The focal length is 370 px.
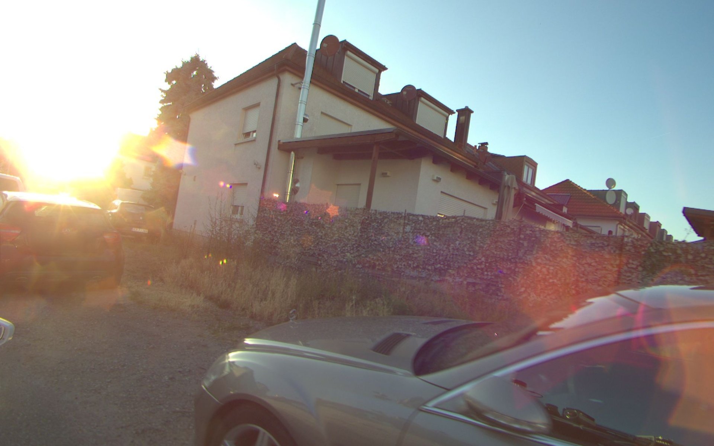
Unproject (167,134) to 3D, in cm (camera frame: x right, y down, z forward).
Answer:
(-1065, -530, 2044)

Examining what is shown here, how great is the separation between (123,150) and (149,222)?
25773 millimetres

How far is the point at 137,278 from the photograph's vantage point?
7950 millimetres

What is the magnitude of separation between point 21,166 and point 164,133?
3099 cm

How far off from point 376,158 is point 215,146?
29.4 ft

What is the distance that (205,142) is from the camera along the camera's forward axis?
15338 mm

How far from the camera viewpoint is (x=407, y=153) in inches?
346

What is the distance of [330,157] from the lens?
10.9 metres

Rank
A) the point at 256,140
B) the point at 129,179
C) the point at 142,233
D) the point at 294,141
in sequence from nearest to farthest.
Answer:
the point at 294,141, the point at 256,140, the point at 142,233, the point at 129,179

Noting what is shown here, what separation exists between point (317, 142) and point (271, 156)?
216cm

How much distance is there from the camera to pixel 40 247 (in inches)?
201

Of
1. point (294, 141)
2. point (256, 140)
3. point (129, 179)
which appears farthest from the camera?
point (129, 179)

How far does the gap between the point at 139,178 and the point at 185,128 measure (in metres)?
18.0

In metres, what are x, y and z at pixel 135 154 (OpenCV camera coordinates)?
(-20.75, -7.04, 34.17)

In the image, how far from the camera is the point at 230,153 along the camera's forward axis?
1342 cm

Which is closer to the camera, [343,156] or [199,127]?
[343,156]

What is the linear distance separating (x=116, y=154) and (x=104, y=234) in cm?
3312

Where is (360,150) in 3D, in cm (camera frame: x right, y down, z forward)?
(4, -200, 920)

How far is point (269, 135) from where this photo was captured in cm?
1146

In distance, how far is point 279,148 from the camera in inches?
432

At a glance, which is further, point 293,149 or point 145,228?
point 145,228

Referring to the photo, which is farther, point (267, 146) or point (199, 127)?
point (199, 127)

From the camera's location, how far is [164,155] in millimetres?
19882
